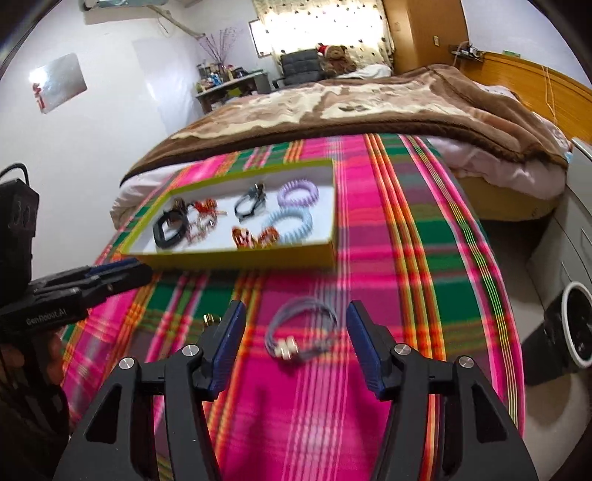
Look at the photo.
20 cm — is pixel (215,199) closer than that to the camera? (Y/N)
N
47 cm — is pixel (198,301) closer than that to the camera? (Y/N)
Y
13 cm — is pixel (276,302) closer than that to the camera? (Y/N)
N
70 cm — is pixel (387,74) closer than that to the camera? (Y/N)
N
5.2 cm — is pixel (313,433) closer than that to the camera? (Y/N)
N
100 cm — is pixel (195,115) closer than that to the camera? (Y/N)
N
